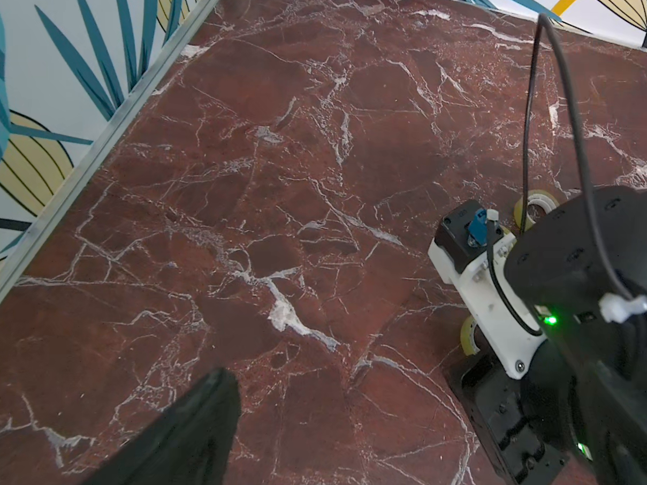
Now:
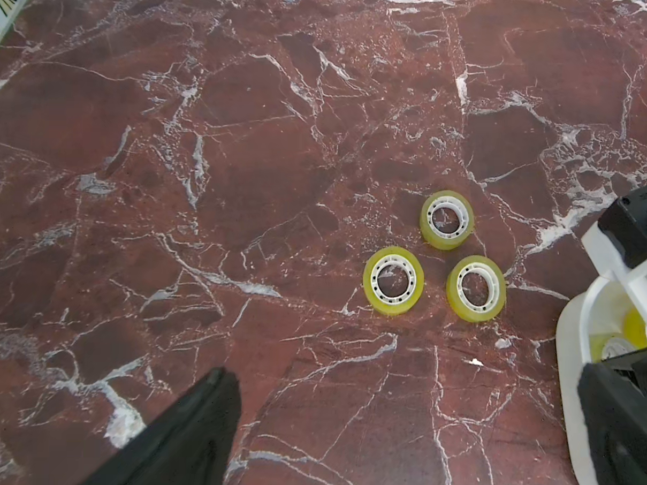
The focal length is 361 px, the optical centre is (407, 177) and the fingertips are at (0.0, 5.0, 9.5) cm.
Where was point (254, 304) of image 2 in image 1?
[382, 246]
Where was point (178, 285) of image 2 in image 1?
[326, 220]
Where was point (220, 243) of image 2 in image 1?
[358, 196]
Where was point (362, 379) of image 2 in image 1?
[463, 321]
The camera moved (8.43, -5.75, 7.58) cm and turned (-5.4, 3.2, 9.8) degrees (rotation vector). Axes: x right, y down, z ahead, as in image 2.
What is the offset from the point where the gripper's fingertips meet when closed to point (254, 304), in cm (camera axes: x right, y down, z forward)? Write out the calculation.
Same point in image 1: (382, 246)
Lens distortion: small
With the camera's turn undone = (382, 246) rotated by (5.4, -3.2, -9.8) degrees = (371, 217)
Shift in x = 371 - 254 = 117 px
Pixels from centre = 371 - 407 = -36 px
Depth = (focal length × move right - pixels from centre × move ahead) / shift = (361 × 8.43 - (-36) × 7.58) / 117 = (3043.23 - (-272.88)) / 117 = 3316.11 / 117 = 28.3 cm
Right of the camera ≈ -12.0 cm
Down from the camera ≈ 9.4 cm
From the fingertips = (right, down, depth) - fingertips = (-12.0, 9.4, 28.3) - (0.0, 5.0, 9.5) = (-12.0, 4.4, 18.8) cm
Between the fingers? no
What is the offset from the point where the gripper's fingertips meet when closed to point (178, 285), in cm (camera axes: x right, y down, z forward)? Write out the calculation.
Same point in image 1: (326, 220)
Lens distortion: small
With the camera's turn undone = (326, 220) rotated by (5.4, -3.2, -9.8) degrees = (311, 201)
Shift in x = 311 - 178 = 133 px
Pixels from centre = 311 - 407 = -96 px
Depth = (focal length × move right - pixels from centre × move ahead) / shift = (361 × 8.43 - (-96) × 7.58) / 133 = (3043.23 - (-727.68)) / 133 = 3770.91 / 133 = 28.4 cm
Right of the camera ≈ -18.1 cm
Down from the camera ≈ 7.9 cm
From the fingertips = (right, down, depth) - fingertips = (-18.1, 7.9, 28.4) - (0.0, 5.0, 9.5) = (-18.1, 2.9, 18.9) cm
Between the fingers? no
